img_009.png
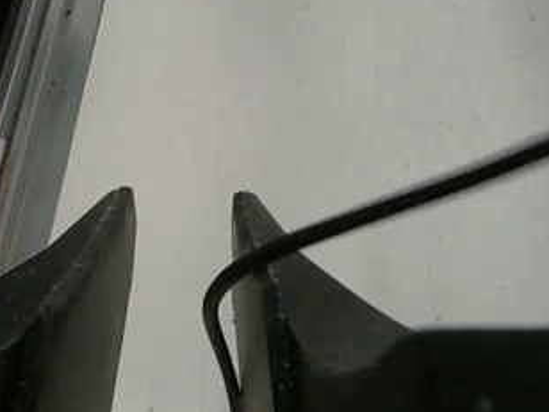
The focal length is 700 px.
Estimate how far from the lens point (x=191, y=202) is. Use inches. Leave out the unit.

14.7

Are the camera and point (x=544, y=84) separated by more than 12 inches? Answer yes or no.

Yes

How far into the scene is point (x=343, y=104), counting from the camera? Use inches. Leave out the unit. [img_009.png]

15.4

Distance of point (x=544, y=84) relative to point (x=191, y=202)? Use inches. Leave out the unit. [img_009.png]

7.9

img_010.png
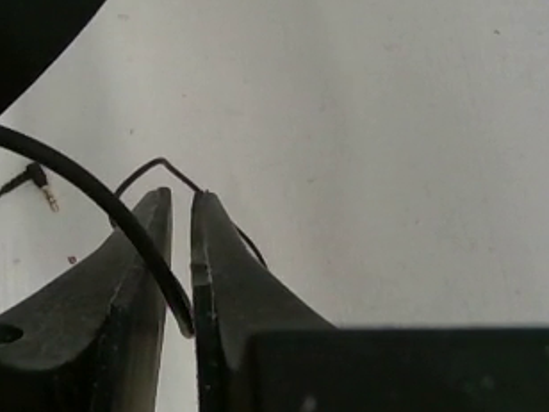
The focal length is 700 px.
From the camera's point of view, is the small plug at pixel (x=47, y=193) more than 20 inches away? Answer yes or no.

No

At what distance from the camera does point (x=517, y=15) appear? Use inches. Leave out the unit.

15.9

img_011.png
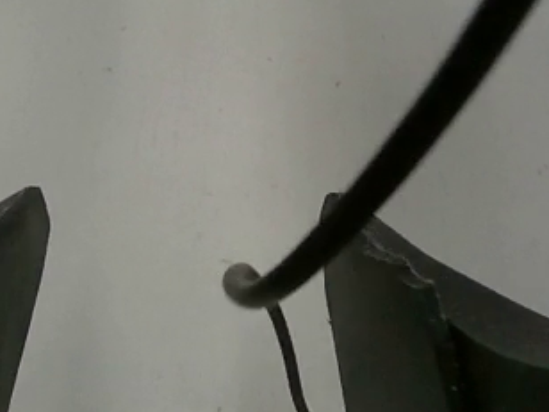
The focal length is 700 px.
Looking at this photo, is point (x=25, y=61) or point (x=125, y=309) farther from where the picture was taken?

point (x=25, y=61)

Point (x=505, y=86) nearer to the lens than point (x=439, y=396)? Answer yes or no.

No

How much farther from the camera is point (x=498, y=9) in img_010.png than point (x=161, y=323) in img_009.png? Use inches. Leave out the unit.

2.2

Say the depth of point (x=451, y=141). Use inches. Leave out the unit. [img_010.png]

15.2

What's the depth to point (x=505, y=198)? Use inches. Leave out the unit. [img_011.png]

13.8

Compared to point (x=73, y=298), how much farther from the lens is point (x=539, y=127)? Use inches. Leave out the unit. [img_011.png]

2.4

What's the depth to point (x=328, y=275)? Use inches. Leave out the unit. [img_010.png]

14.4

